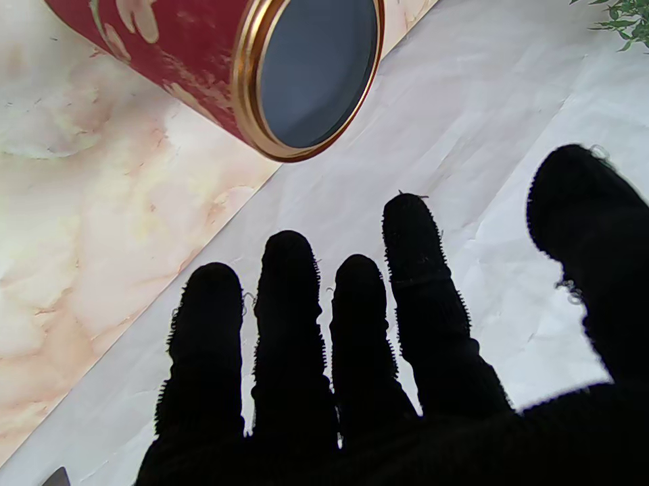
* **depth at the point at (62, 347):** 14.7 inches
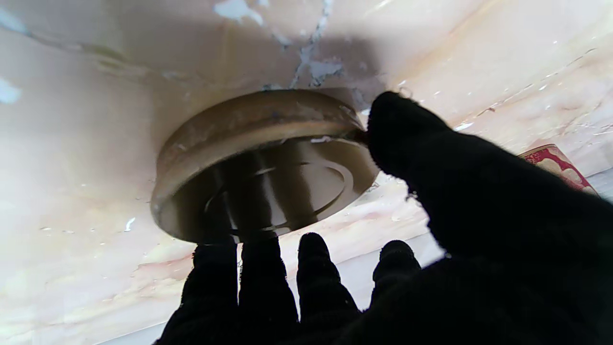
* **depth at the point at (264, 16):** 2.4 inches
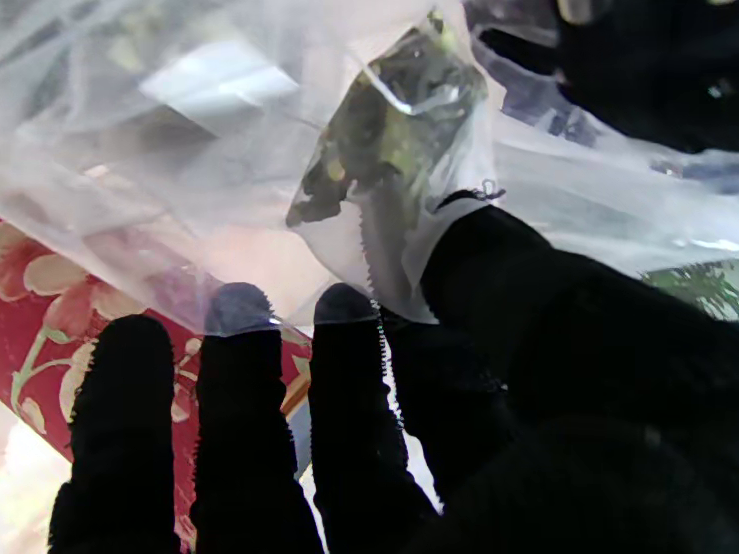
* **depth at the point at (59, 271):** 9.1 inches
